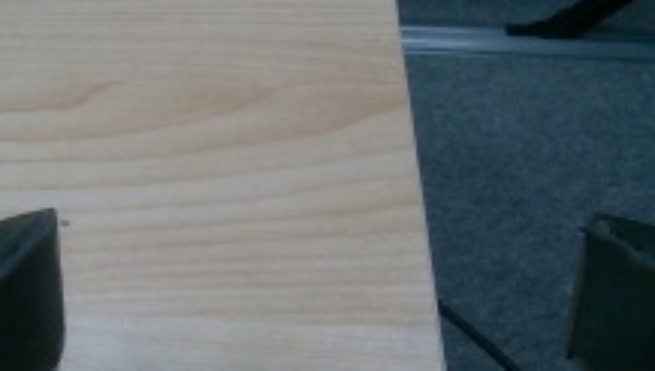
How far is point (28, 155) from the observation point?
177mm

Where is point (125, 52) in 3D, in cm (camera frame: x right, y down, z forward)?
(-6.7, -4.4, 21.4)

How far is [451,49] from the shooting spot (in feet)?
4.343

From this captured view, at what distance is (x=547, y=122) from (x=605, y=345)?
113.8cm

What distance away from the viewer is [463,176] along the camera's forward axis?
1073 millimetres

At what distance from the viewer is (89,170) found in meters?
0.174

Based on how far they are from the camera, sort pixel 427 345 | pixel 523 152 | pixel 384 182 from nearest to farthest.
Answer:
pixel 427 345 < pixel 384 182 < pixel 523 152

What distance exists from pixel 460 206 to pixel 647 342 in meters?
0.958

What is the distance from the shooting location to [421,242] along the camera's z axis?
0.161m

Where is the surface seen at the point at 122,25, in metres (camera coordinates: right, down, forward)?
(-0.072, -0.056, 0.225)

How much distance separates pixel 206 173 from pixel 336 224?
38 mm

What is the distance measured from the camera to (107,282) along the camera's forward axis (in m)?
0.148

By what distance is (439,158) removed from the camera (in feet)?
3.615

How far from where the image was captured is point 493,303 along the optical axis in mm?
908

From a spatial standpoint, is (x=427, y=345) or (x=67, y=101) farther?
(x=67, y=101)

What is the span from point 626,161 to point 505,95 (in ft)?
0.760

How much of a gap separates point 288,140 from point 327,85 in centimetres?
2.8

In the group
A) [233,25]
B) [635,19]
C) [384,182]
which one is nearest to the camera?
[384,182]

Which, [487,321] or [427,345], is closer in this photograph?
[427,345]

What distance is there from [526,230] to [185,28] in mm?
853

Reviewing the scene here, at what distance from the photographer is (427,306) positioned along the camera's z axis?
0.149m

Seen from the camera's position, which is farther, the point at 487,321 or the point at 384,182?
the point at 487,321

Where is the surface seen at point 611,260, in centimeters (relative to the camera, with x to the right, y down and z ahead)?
(3.6, 1.0, 8.9)
